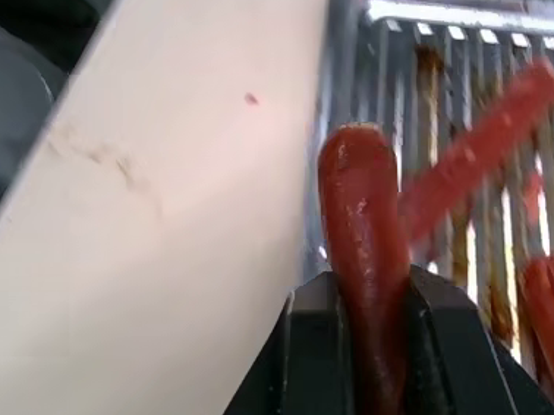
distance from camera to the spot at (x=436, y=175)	18.1 cm.
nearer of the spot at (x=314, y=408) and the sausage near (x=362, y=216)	The spot at (x=314, y=408).
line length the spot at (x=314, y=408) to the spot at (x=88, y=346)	12.6 cm.
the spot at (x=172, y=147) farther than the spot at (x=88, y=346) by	3.6 cm.
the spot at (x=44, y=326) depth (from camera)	17.4 cm.
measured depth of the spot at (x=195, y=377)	16.6 cm.
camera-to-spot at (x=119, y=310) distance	17.6 cm.
